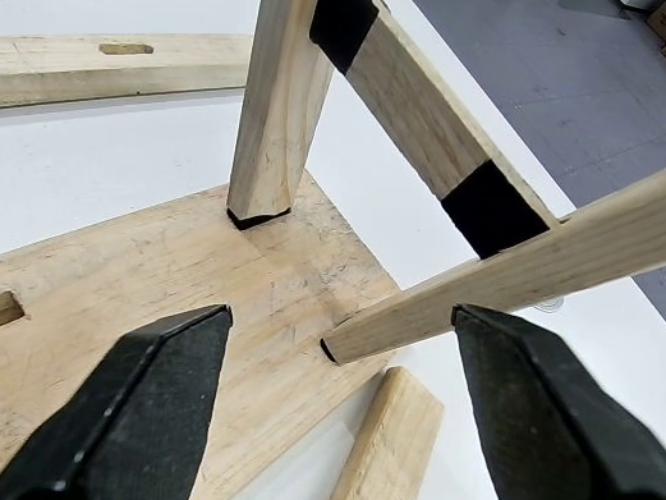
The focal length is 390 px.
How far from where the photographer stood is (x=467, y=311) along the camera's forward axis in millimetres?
93

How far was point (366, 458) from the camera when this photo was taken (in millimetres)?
175

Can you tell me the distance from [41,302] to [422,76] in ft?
0.545

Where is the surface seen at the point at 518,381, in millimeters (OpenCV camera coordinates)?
(33, 23, 65)

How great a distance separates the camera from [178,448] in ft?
0.234

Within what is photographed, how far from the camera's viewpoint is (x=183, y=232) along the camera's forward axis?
7.77 inches

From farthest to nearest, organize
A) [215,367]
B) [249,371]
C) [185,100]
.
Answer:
1. [185,100]
2. [249,371]
3. [215,367]

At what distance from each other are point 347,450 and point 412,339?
82 millimetres

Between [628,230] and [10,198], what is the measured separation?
25.7 cm

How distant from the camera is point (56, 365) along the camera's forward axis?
0.488ft

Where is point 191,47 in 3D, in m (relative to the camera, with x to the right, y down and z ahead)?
(-0.094, -0.133, 0.280)

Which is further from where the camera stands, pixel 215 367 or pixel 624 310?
pixel 624 310

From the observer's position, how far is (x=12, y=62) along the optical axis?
222mm

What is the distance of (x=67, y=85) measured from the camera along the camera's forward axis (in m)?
0.240

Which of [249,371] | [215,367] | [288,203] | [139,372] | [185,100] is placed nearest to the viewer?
[139,372]

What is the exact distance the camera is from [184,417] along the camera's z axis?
2.93 inches

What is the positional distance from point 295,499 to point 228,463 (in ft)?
0.150

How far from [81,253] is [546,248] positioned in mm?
183

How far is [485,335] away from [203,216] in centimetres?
16.4

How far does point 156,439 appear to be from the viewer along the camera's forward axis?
0.064 metres

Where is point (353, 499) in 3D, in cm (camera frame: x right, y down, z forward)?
(0.9, 11.1, 16.2)

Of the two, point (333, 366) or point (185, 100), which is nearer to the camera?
point (333, 366)
